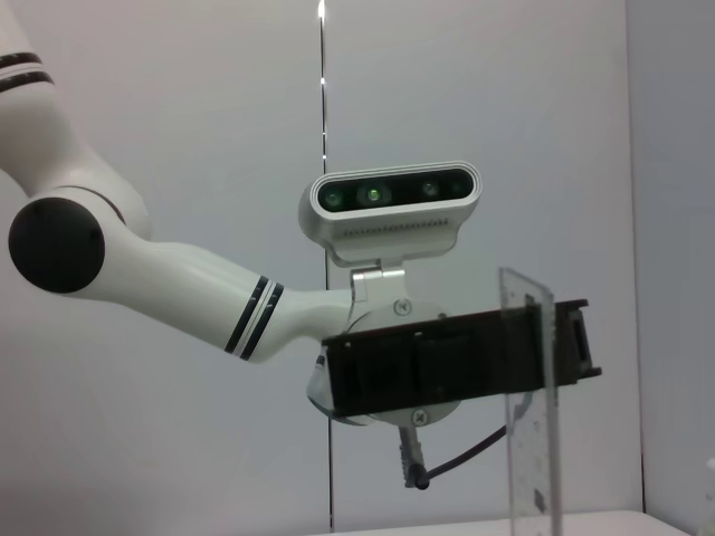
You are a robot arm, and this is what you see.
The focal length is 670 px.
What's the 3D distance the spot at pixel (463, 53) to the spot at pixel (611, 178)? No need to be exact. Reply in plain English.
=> It comes to 10 in.
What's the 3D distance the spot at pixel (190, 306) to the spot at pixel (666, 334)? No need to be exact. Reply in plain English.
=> It comes to 25 in.
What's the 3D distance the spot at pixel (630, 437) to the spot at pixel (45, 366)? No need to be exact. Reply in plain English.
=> It comes to 29 in.
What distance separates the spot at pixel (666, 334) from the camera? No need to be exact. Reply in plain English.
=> Close to 33 in.
